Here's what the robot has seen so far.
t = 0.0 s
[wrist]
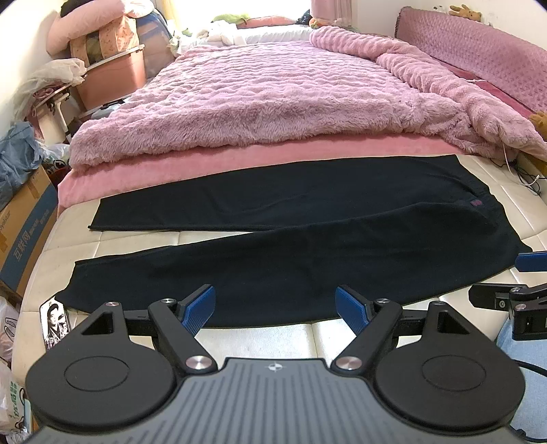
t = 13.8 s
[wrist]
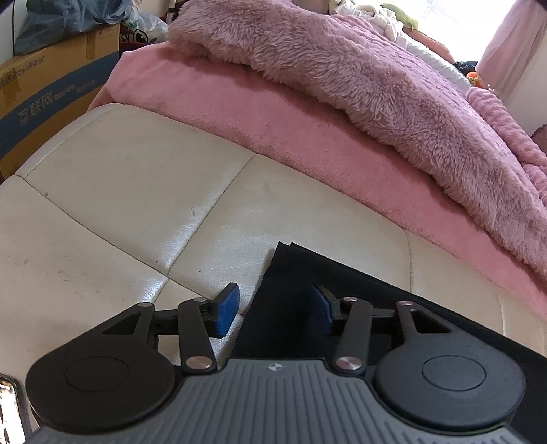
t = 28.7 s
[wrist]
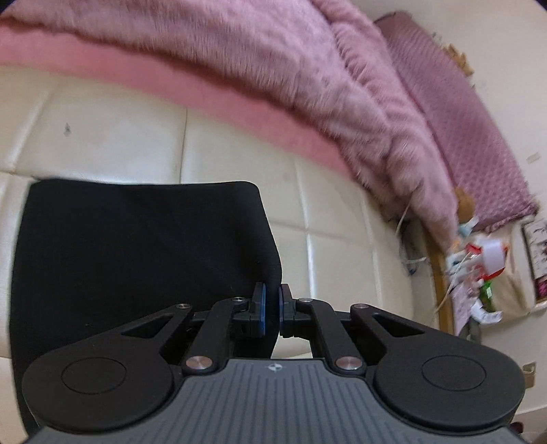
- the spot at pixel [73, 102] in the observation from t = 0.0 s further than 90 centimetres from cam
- yes
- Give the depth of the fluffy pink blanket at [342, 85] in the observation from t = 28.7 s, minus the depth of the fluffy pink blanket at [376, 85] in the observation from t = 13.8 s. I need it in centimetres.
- 18.6 centimetres
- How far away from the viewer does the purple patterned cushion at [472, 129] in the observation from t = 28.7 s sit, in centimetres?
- 100.6 centimetres
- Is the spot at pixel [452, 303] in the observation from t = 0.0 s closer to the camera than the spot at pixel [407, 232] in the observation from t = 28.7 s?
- yes
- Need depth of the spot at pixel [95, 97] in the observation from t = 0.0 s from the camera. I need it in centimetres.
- 137.1 centimetres
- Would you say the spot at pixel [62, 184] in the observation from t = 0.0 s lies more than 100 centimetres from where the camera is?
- no
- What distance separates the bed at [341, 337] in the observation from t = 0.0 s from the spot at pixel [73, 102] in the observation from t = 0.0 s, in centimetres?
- 218.9 centimetres
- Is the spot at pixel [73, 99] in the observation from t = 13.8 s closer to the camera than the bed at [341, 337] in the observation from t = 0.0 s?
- no
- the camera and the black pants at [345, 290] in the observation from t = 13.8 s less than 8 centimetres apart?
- no
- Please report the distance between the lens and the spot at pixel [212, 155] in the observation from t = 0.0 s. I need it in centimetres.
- 56.7 centimetres
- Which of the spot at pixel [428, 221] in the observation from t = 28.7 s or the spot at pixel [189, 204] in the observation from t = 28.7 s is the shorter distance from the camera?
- the spot at pixel [189, 204] in the observation from t = 28.7 s
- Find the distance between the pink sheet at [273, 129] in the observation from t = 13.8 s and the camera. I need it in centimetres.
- 26.8 centimetres
